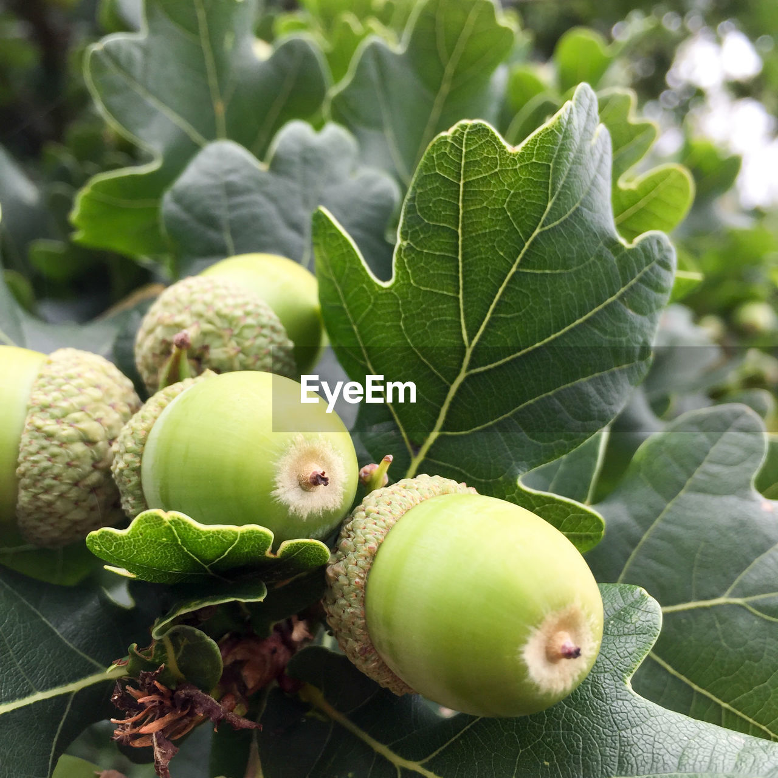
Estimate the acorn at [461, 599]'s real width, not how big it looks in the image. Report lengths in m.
0.016 m
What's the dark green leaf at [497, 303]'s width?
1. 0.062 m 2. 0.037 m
2.
